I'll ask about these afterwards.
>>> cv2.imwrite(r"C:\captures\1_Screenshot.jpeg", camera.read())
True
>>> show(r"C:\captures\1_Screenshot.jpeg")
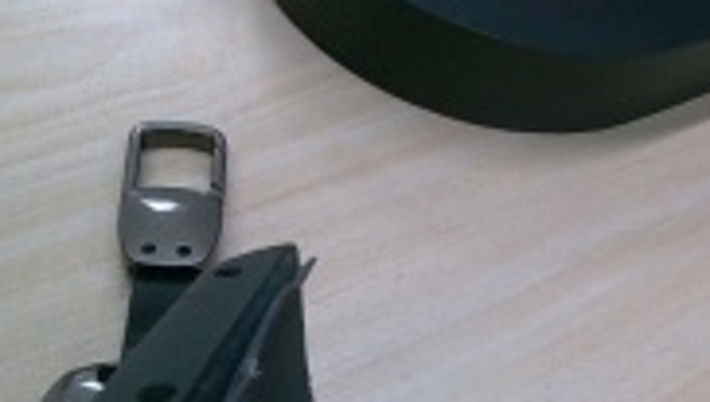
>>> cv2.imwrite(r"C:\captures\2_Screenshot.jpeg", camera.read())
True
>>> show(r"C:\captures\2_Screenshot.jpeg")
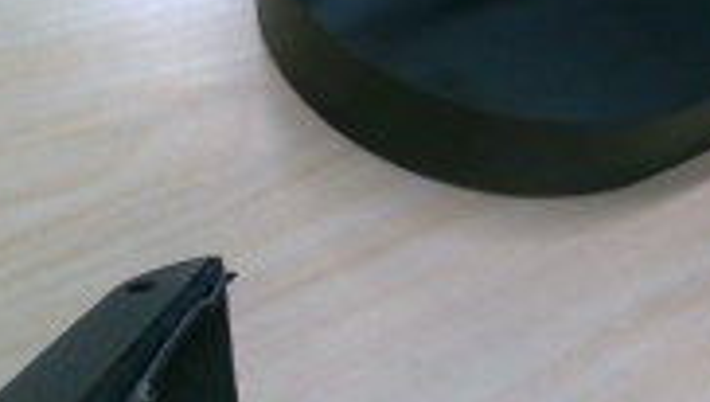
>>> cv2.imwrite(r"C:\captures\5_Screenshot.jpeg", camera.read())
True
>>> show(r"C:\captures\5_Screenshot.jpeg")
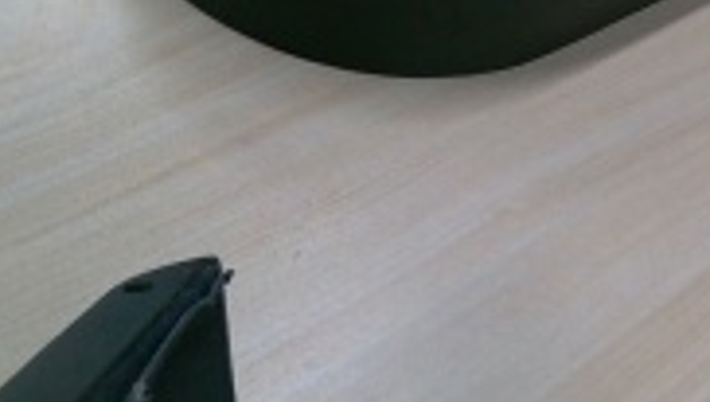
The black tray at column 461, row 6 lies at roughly 19 cm from the camera.
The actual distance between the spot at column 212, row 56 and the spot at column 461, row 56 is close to 6 cm.
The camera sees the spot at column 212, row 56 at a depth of 20 cm.
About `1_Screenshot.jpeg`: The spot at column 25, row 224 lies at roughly 18 cm from the camera.
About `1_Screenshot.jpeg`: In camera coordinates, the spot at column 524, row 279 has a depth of 20 cm.
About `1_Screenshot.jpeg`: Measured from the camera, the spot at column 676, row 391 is 18 cm away.
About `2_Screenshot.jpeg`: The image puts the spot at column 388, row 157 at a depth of 22 cm.
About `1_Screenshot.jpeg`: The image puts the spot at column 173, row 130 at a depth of 20 cm.
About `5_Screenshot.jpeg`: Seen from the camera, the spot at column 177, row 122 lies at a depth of 19 cm.
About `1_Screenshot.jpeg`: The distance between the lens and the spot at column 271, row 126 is 21 cm.
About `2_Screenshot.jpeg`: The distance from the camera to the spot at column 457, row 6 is 26 cm.
